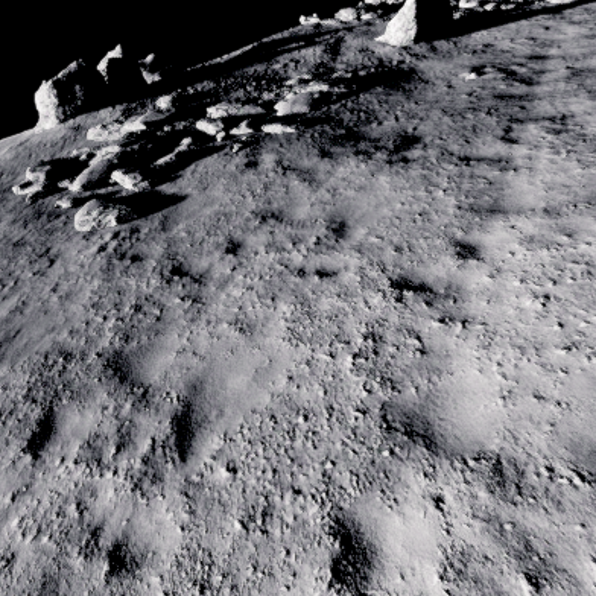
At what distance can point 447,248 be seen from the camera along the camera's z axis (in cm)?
673

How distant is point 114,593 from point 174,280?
492 cm

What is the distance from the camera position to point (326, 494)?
14.2ft

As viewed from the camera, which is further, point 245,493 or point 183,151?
point 183,151

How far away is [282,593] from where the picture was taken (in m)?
3.83

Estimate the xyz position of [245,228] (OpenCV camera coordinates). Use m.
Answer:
(-1.01, -1.39, 9.30)

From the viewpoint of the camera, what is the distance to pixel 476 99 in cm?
1210

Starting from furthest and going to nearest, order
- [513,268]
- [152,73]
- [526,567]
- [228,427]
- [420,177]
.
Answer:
[152,73], [420,177], [513,268], [228,427], [526,567]

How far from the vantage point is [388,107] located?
1359cm

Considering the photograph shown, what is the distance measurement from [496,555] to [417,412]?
4.54 ft

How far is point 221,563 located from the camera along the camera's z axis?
4164mm

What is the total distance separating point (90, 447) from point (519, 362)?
4.65 m

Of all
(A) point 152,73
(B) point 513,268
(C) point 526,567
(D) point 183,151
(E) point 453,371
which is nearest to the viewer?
(C) point 526,567

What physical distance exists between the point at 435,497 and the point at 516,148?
286 inches

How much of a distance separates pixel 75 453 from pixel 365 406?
3.33m

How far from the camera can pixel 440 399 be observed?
15.4 ft

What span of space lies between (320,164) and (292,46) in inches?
583

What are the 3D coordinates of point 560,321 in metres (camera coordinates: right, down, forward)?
(2.58, 0.20, 4.86)

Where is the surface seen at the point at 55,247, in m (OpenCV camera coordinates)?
(-5.43, -1.21, 10.87)

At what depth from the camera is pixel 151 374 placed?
6.53 m

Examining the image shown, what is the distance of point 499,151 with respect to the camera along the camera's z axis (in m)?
8.97

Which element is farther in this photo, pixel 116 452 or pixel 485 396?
pixel 116 452

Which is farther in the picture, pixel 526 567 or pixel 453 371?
pixel 453 371
